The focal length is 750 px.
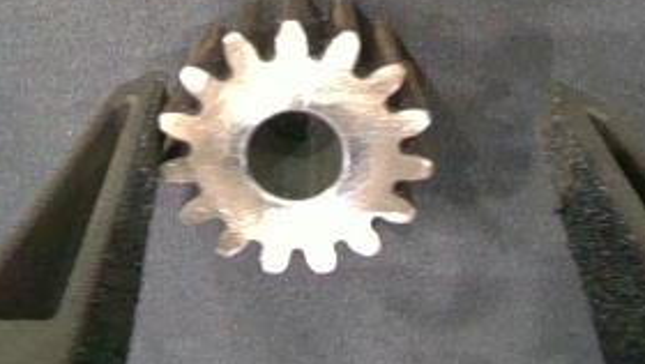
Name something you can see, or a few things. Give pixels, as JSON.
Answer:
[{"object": "planetary gear", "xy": [298, 155]}]

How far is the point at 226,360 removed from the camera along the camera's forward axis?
160 mm

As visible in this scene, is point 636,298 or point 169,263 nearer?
point 636,298

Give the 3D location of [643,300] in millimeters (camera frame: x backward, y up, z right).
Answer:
(-89, -14, 37)

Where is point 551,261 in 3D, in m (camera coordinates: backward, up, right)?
(-0.149, -0.015, 0.044)

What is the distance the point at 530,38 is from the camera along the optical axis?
0.128m

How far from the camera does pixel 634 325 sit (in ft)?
0.301

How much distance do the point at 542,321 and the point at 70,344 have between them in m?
0.107

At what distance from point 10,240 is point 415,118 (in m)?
0.058

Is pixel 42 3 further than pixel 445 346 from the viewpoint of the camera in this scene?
No

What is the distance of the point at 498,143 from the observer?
13.7 centimetres

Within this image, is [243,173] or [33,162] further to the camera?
[33,162]

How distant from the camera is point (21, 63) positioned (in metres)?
0.129

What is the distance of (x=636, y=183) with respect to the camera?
0.344 feet

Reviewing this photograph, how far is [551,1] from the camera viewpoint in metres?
0.125

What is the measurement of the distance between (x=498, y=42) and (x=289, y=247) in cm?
5.0

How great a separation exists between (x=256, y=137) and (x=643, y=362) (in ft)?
0.206

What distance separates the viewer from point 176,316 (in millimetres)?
154
